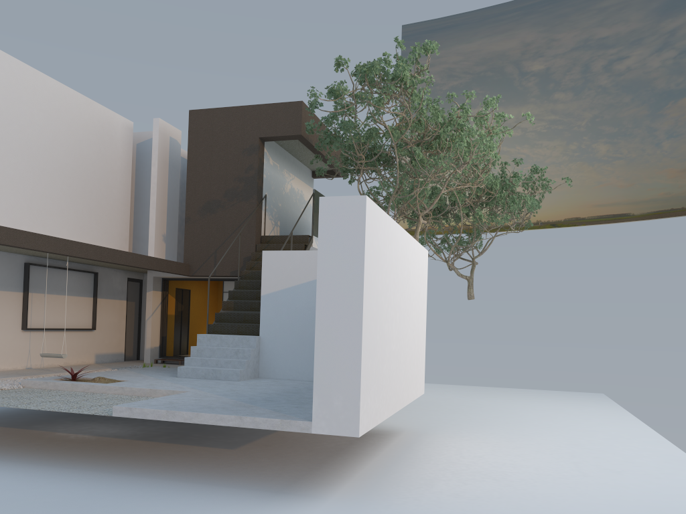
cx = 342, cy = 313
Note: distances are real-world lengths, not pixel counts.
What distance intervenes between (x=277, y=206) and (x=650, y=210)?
12.8 m

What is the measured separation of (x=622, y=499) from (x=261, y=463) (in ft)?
13.3

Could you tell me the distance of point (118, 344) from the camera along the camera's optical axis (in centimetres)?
1402

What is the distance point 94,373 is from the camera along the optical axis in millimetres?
10212

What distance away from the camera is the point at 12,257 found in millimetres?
11017

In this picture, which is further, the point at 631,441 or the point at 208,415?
the point at 631,441

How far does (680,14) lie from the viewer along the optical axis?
18.9 m

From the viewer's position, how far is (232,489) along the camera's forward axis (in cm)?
607

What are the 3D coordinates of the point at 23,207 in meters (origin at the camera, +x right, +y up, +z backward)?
(-6.07, 2.01, -11.24)

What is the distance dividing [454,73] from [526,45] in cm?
289

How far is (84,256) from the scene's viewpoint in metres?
10.1

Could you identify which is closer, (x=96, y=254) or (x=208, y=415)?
(x=208, y=415)

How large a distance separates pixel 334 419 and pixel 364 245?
1.73m

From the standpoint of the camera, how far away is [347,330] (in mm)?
5790

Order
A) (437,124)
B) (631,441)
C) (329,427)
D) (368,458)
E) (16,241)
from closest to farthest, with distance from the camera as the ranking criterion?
(329,427)
(368,458)
(16,241)
(631,441)
(437,124)

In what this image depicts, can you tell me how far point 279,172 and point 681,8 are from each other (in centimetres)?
1467

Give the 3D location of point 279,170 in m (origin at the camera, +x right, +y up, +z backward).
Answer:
(-1.50, 3.37, -14.05)

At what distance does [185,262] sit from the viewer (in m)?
13.3

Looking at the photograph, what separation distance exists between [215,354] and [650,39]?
1832cm

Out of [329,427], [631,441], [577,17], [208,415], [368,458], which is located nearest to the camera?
[329,427]

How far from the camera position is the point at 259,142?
42.4ft

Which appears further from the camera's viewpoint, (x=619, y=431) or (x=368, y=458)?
(x=619, y=431)

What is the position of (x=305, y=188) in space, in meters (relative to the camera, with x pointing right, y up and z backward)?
(-1.01, 3.31, -15.73)
